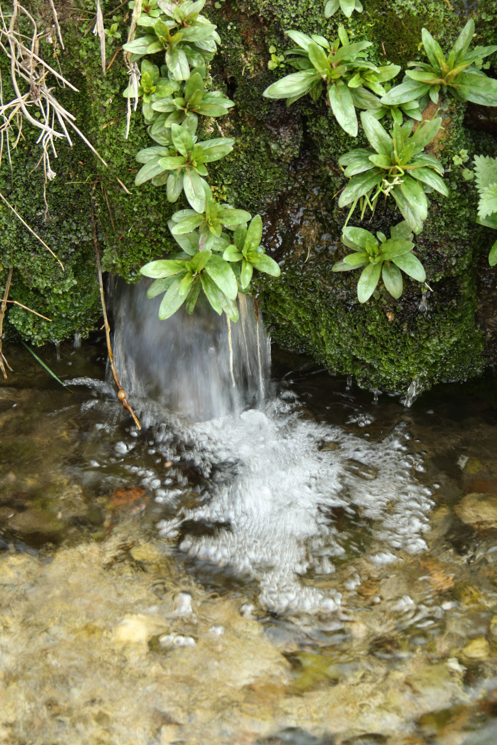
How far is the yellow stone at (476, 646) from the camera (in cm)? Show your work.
Edges: (461, 650), (490, 650)
Actual size: about 10.4 cm
Size in the image = 490 - 461 = 29 px
Focal length: about 510 px
Depth = focal length * actual size / size in the image = 510 * 10.4 / 29 = 182.9 cm
